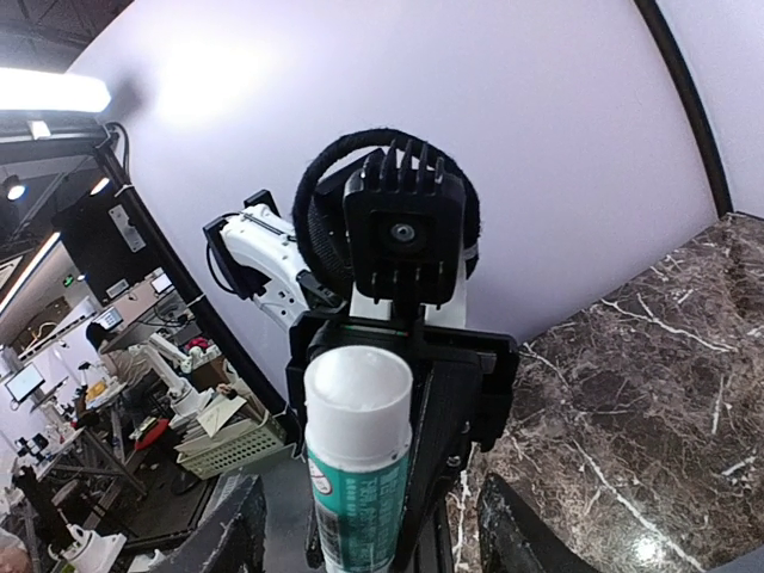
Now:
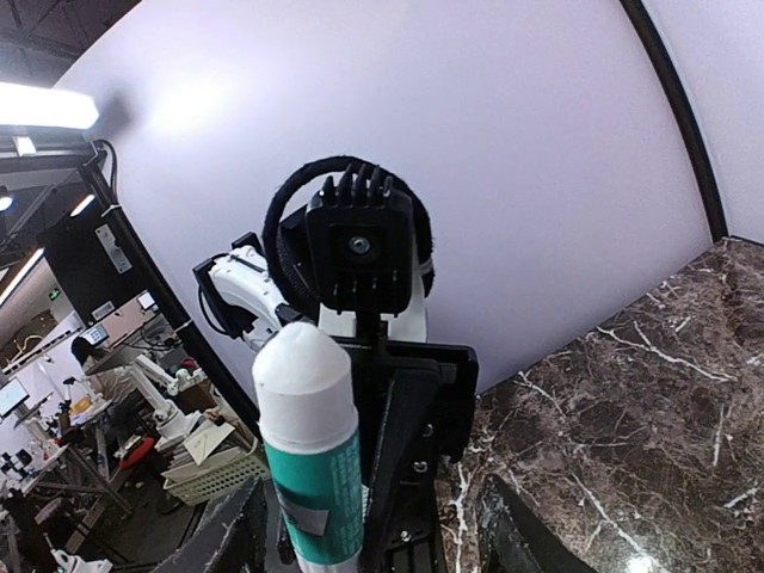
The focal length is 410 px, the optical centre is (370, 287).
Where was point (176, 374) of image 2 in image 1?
[189, 352]
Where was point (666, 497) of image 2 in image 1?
[665, 463]
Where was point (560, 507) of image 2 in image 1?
[561, 473]
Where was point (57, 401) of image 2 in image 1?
[74, 387]
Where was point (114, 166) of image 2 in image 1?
[126, 147]
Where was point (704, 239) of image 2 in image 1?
[709, 214]
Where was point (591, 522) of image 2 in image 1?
[591, 487]
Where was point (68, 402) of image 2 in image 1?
[84, 388]
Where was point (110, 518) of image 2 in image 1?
[125, 500]
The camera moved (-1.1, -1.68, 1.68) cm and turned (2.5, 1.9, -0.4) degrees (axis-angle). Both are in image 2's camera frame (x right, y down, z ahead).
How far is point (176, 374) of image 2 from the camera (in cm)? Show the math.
In image 1: (189, 352)
Lens distortion: too large to triangulate
Estimated depth ≈ 114.5 cm
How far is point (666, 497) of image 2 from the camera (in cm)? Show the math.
In image 1: (665, 463)
Lens distortion: too large to triangulate
Estimated depth ≈ 31.0 cm
